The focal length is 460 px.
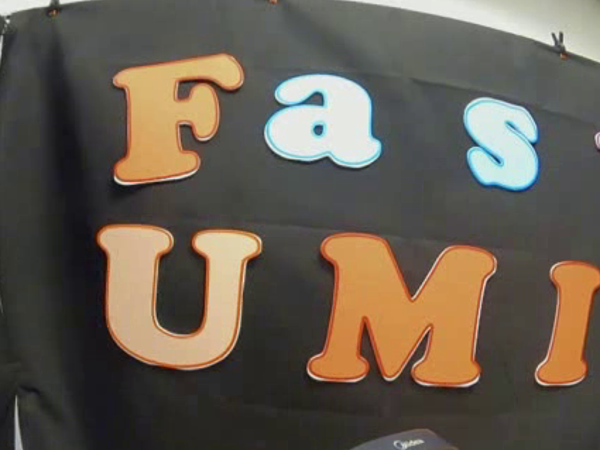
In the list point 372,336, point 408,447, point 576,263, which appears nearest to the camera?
point 408,447

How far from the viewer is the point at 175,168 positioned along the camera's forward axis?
85.4 cm

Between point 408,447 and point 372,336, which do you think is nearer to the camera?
point 408,447

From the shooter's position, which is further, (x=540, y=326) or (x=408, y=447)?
(x=540, y=326)

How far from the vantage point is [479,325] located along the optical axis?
846 mm

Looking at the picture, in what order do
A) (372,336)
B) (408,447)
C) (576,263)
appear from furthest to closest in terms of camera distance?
(576,263) → (372,336) → (408,447)

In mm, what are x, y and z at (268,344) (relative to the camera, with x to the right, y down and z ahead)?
(-54, 253, 812)

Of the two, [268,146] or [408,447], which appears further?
[268,146]

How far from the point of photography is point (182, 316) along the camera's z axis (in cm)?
81.8

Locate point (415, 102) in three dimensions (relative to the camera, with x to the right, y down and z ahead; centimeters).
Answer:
(25.6, -30.1, 92.0)

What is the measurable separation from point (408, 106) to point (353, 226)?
0.325 m

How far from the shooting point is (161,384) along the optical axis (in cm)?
80.4

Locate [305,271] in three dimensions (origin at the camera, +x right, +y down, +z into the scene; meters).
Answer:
(0.011, 0.097, 0.831)

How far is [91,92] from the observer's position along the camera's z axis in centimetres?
86.3

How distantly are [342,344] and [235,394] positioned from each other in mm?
234

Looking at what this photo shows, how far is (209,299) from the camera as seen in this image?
2.690ft

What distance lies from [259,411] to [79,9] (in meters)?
1.121

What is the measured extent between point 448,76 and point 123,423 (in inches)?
44.39

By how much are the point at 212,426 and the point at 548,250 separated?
831 mm

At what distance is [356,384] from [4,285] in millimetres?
760

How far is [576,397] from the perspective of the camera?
2.774ft

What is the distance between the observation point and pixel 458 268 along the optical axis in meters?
0.855

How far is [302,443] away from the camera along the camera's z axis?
0.793 meters
